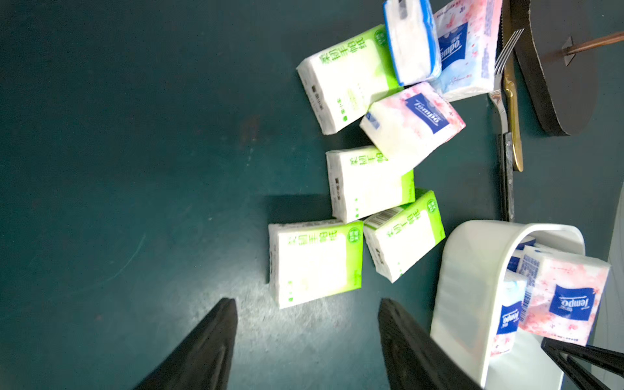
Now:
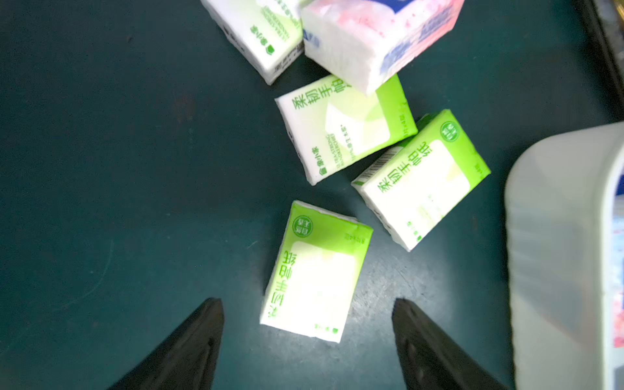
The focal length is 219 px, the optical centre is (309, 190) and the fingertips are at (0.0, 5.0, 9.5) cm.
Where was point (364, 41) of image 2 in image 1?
[413, 143]
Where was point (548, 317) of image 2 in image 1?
[455, 335]
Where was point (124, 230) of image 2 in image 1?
[165, 225]
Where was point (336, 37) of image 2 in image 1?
[395, 132]
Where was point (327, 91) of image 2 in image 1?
[372, 159]
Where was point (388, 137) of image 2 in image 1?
[400, 201]
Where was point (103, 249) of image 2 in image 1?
[134, 241]
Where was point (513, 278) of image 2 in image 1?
[437, 308]
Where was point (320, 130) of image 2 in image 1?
[362, 185]
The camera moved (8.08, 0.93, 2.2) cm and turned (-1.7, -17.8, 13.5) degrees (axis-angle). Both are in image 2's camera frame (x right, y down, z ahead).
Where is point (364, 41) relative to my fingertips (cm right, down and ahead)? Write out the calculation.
Match in image 1: (413, 143)
Lens distortion: small
Corrected for the turn = (413, 143) rotated by (1.7, 17.8, -13.5) degrees = (496, 87)
Parallax in x = 496 − 364 = 132 px
Pixels from centre = 496 − 309 = 187 px
Depth = (focal length × move right − pixels from centre × move ahead) ÷ parallax = (219 × 8.08 − 187 × 2.2) ÷ 132 = (1769.52 − 411.4) ÷ 132 = 1358.12 ÷ 132 = 10.3 cm
Right of the camera ≈ 2.6 cm
Down from the camera ≈ -6.6 cm
From the fingertips = (right, down, depth) − fingertips = (2.6, -6.6, 10.3) − (0.0, 5.0, 9.5) = (2.6, -11.6, 0.8) cm
Is that point where the fingertips would close? no
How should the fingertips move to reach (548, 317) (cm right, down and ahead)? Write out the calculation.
Match in image 1: (455, 335)
Lens distortion: small
Corrected for the turn = (455, 335) rotated by (1.7, 17.8, -13.5) degrees = (625, 316)
Parallax in x = 625 − 548 = 77 px
Pixels from centre = 625 − 309 = 316 px
Depth = (focal length × move right − pixels from centre × move ahead) ÷ parallax = (219 × 8.08 − 316 × 2.2) ÷ 77 = (1769.52 − 695.2) ÷ 77 = 1074.32 ÷ 77 = 14.0 cm
Right of the camera ≈ 15.4 cm
Down from the camera ≈ 7.7 cm
From the fingertips = (right, down, depth) − fingertips = (15.4, 7.7, 14.0) − (0.0, 5.0, 9.5) = (15.4, 2.7, 4.5) cm
Is that point where the fingertips would close? no
